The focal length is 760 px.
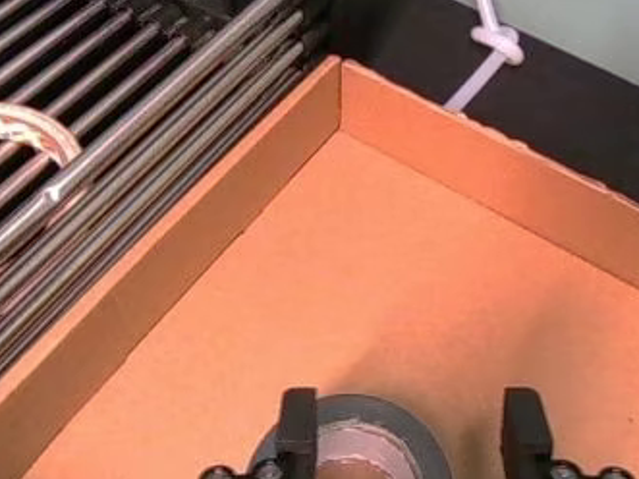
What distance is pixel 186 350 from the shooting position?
268mm

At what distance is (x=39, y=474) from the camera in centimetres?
24.6

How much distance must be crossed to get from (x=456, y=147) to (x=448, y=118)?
14mm

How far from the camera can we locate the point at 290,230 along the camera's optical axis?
29.5 cm

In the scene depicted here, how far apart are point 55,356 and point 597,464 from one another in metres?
0.170

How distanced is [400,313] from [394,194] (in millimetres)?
54

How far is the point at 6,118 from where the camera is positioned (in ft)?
0.990

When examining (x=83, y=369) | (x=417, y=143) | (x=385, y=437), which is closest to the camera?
(x=385, y=437)

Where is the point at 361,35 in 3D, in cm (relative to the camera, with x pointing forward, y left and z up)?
(36.0, -2.1, 9.8)

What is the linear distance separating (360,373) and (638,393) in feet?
0.312

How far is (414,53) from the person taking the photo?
352mm

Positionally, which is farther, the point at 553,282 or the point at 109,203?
the point at 553,282

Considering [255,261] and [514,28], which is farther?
[514,28]

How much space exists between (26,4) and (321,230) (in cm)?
18.6

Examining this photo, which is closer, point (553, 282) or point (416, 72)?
point (553, 282)

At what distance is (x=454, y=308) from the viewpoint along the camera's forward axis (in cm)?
27.4

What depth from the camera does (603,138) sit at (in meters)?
0.319

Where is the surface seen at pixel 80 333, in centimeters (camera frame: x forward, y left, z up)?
(23.4, 7.0, -2.7)

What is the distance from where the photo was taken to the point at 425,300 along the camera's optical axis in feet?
0.906

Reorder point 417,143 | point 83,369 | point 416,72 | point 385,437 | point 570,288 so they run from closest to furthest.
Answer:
1. point 385,437
2. point 83,369
3. point 570,288
4. point 417,143
5. point 416,72

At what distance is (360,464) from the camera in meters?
0.244

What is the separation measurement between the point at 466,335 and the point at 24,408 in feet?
0.468

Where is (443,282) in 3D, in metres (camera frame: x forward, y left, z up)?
(0.280, -0.046, -0.016)
